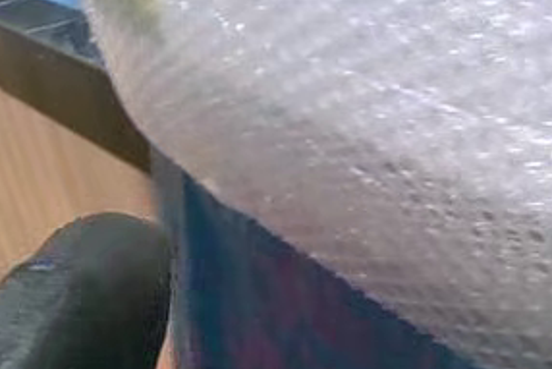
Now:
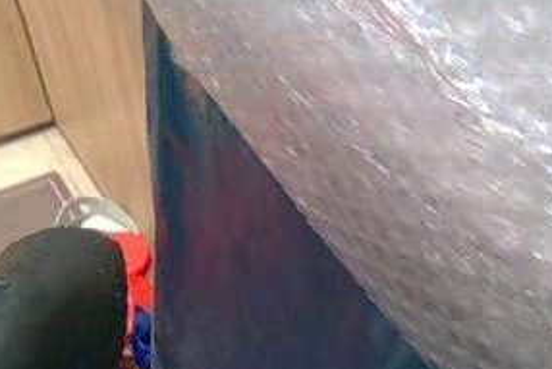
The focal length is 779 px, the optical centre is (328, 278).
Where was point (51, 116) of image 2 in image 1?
hidden
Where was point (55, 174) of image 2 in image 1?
out of view
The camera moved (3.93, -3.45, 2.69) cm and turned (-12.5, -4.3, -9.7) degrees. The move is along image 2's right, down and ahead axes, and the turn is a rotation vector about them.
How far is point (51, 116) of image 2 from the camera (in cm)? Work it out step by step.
Match in image 1: hidden, so can't triangulate
Estimated depth ≈ 115.4 cm
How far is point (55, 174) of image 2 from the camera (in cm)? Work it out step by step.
Match in image 1: out of view, so can't triangulate
Estimated depth ≈ 110.5 cm
